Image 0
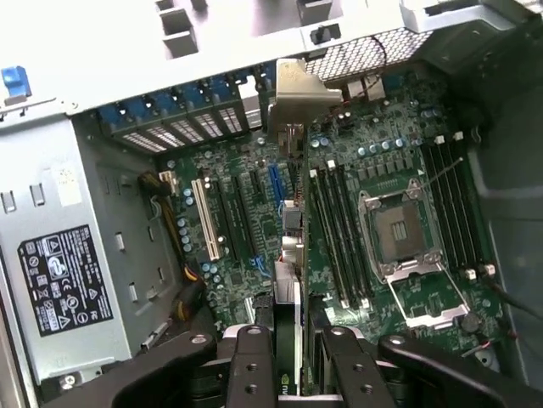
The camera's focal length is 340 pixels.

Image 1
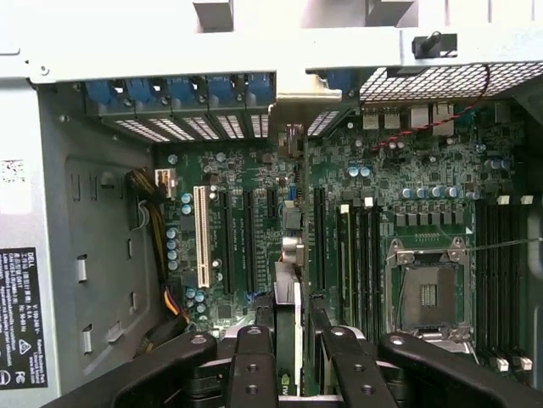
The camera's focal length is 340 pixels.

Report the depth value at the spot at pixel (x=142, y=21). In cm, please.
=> 30.1 centimeters
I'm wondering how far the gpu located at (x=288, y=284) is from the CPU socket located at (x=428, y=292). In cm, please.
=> 20.6 centimeters
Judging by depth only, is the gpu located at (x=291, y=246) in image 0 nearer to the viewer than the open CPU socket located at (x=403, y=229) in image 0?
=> Yes
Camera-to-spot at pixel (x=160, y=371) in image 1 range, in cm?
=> 8.5 centimeters
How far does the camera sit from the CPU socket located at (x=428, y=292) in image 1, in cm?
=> 29.6 centimeters
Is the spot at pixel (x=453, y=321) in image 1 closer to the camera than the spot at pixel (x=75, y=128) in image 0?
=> No
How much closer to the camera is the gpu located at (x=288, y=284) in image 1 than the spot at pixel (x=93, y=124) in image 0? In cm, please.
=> 10.2 centimeters
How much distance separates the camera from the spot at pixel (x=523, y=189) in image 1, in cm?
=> 29.3 centimeters
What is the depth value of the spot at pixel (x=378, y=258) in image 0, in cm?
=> 35.7 centimeters
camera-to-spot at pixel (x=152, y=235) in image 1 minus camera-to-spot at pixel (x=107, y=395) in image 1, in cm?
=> 20.6 centimeters
